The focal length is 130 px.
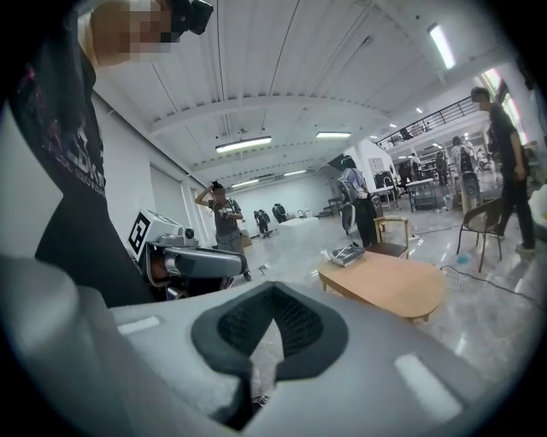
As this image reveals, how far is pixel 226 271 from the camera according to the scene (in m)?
0.14

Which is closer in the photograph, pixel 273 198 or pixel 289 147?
pixel 289 147

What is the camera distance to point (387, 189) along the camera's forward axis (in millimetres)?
3349

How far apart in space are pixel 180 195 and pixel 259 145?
2496mm

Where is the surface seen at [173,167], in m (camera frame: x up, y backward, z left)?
(1.137, -2.411, 2.297)

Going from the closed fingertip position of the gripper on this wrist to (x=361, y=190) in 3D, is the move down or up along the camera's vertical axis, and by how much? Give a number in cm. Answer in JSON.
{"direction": "up", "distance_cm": 46.4}

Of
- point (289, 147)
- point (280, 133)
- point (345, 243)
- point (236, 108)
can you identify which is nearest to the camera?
point (236, 108)

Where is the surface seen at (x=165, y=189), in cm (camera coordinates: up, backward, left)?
(56.4, -216.1, 223.7)

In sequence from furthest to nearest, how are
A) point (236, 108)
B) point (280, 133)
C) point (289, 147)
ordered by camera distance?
point (289, 147)
point (280, 133)
point (236, 108)

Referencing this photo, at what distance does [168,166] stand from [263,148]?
2566 millimetres

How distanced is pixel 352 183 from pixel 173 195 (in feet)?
11.73

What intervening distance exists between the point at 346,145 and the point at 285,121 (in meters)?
3.33

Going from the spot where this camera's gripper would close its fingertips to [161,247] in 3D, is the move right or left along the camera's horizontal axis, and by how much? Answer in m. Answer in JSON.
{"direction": "left", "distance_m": 0.148}

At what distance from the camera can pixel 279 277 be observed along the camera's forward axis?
199.3 centimetres

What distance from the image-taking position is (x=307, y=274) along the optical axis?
1.85m

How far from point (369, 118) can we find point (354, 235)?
342.7cm

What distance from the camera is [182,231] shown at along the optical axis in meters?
0.19

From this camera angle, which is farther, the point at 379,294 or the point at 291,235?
the point at 291,235

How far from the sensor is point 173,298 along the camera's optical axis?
12.7cm

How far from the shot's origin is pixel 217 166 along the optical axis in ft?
10.96

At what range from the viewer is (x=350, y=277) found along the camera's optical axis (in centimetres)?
79.0

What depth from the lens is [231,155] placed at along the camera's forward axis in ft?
11.09

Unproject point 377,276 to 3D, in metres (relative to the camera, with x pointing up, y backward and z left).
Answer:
(-0.398, -0.678, -0.684)

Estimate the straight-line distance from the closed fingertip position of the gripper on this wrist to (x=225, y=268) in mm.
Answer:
64

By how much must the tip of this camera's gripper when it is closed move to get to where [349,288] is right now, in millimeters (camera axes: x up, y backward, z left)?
(-400, -589, -490)

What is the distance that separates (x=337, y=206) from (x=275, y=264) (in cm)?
385.6

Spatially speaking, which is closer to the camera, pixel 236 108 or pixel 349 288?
pixel 349 288
